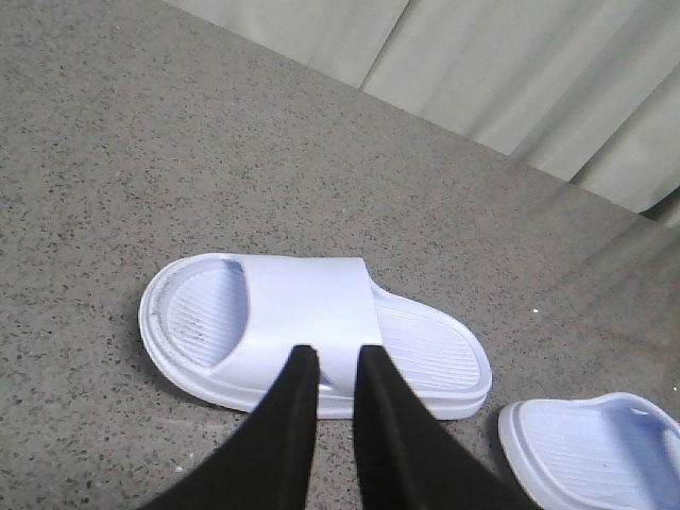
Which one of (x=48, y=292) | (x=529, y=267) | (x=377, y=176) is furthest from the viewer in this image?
(x=529, y=267)

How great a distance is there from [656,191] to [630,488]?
0.661 meters

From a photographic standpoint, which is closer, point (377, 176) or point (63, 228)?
point (63, 228)

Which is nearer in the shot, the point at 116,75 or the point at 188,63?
the point at 116,75

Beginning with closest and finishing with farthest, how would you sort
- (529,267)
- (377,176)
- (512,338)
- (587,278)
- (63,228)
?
(63,228) → (512,338) → (377,176) → (529,267) → (587,278)

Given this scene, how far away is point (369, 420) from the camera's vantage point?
8.7 cm

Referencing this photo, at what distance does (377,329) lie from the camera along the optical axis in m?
0.290

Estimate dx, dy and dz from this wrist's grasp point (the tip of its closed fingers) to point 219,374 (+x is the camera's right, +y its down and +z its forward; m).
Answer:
(-0.059, 0.037, 0.143)

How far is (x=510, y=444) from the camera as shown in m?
0.339

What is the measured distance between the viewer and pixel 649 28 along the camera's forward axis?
664 millimetres

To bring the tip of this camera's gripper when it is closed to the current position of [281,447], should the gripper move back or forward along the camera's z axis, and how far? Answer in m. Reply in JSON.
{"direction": "back", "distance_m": 0.042}

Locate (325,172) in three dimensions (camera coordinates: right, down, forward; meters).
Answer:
(-0.014, -0.056, 0.482)

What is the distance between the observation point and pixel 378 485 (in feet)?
0.244

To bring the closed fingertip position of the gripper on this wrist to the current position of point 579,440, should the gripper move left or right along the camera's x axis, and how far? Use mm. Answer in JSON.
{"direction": "right", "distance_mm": 169}

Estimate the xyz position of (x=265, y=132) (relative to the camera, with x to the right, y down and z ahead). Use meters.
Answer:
(-0.068, -0.092, 0.475)

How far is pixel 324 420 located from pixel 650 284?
0.590 metres

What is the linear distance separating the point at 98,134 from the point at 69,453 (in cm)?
21.9

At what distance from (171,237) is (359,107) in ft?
1.102

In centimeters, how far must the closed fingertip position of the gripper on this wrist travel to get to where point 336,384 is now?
17.4

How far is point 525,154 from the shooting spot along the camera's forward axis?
78.5 centimetres

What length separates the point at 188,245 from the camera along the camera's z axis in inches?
13.43

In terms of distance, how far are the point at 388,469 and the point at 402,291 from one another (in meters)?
0.356

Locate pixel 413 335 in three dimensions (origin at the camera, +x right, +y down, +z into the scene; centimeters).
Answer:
(5.0, 6.9, 35.7)

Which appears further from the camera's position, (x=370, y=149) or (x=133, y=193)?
(x=370, y=149)

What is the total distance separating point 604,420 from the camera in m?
0.401

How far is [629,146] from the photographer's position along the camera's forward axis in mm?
807

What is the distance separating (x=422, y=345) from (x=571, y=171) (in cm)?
57.4
